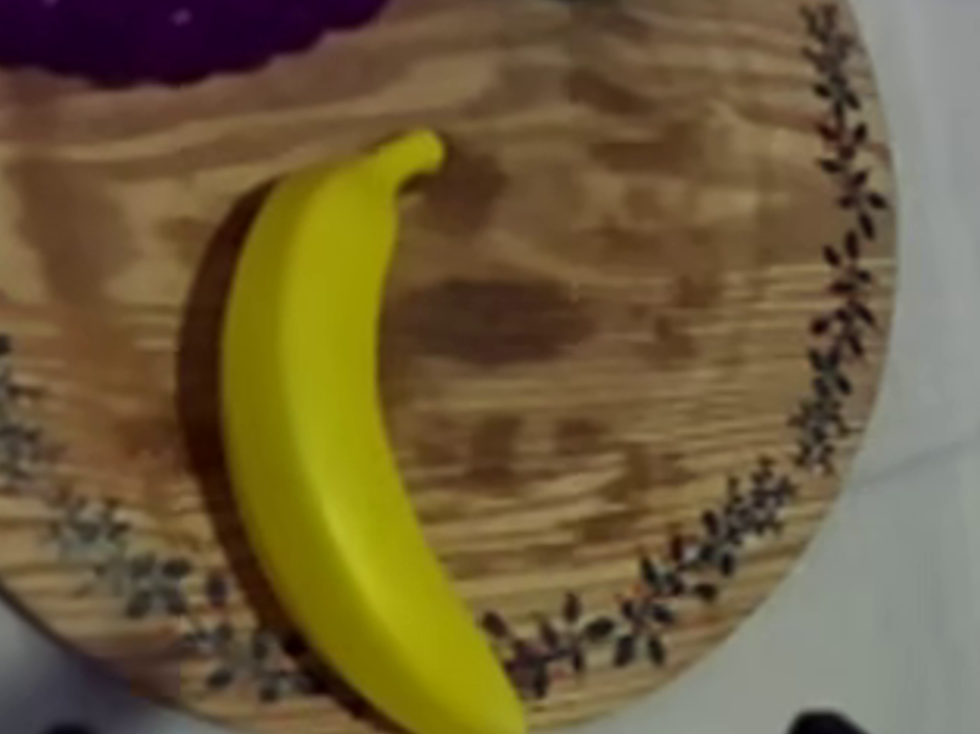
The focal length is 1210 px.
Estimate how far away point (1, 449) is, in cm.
26.2
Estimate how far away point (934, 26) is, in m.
0.408
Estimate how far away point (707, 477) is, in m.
0.345
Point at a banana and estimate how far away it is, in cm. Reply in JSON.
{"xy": [331, 464], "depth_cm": 26.0}
